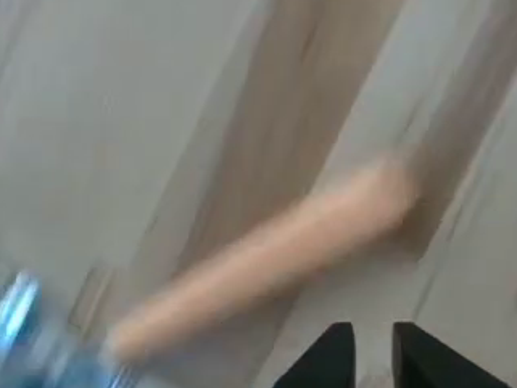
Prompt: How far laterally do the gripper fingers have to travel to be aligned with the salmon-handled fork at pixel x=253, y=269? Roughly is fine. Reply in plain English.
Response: The left/right gap between the gripper fingers and the salmon-handled fork at pixel x=253, y=269 measures 3 cm to the left.

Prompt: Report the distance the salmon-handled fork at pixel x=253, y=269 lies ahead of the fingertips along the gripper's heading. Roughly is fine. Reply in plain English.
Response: Ignoring sideways offset, the salmon-handled fork at pixel x=253, y=269 is ahead of the fingertips along the gripper's axis by 6 cm.

